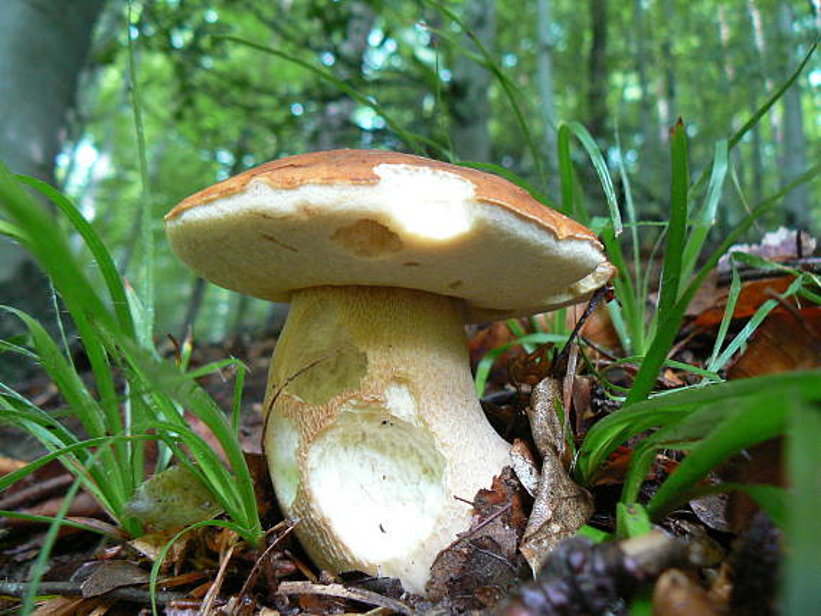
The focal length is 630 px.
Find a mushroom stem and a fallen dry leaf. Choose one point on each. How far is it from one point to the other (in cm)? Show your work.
Mushroom stem: pixel (378, 428), depth ~ 19.1 cm
Fallen dry leaf: pixel (552, 482), depth ~ 17.6 cm
Gap in the image plane ~ 5.1 cm
Depth gap = 19.1 - 17.6 = 1.5 cm
Distance = sqrt(gap in the image plane**2 + depth gap**2) = sqrt(5.1**2 + 1.5**2) = 5.3 cm
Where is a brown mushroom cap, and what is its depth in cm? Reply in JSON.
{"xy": [386, 232], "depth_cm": 16.4}
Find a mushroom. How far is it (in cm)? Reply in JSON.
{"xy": [382, 336], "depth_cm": 19.8}
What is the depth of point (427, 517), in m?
0.180
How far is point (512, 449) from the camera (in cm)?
19.7
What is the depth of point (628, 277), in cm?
25.2
